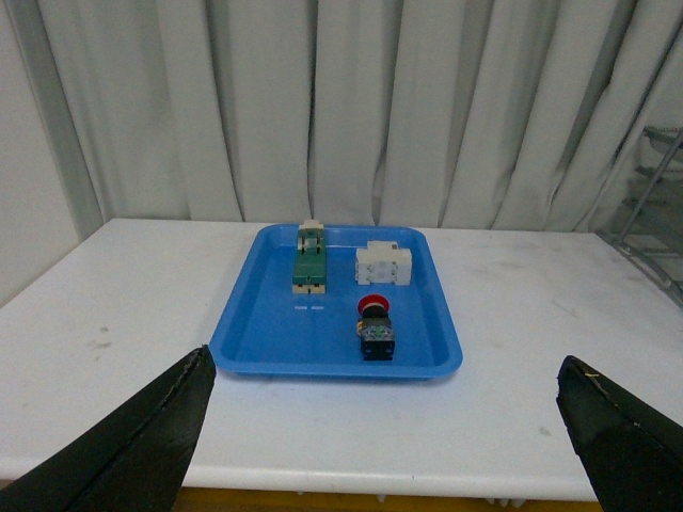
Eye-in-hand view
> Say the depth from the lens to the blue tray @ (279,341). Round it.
49cm
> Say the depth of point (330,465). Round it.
36cm
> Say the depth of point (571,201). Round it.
71cm
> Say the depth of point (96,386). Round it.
43cm
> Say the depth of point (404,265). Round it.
58cm
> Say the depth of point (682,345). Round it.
51cm
